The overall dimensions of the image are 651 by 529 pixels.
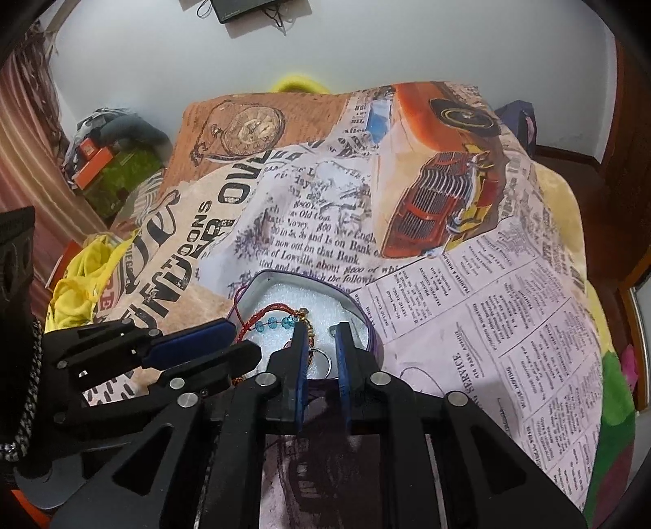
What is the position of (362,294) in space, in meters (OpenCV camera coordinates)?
(0.032, 0.018, 0.177)

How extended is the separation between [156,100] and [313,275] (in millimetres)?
1631

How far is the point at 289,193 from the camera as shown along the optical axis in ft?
0.764

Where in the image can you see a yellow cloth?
(80, 280)

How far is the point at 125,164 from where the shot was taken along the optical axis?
1.096 metres

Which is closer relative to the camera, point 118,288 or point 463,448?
point 463,448

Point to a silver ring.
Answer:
[325, 360]

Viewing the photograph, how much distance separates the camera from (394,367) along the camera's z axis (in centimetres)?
14.0

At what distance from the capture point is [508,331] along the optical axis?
0.124m

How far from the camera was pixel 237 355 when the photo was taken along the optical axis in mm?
114

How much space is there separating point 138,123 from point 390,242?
1647 millimetres

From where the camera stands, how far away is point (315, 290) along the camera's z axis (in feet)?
0.531

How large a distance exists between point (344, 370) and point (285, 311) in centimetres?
8.4

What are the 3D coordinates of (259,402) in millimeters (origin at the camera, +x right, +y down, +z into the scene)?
(-18, 41, 68)

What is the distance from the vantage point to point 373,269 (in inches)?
7.43

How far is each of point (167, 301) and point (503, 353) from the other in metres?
0.262

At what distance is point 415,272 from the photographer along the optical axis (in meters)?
0.173

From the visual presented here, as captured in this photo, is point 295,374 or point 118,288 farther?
point 118,288

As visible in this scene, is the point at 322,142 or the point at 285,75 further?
the point at 285,75
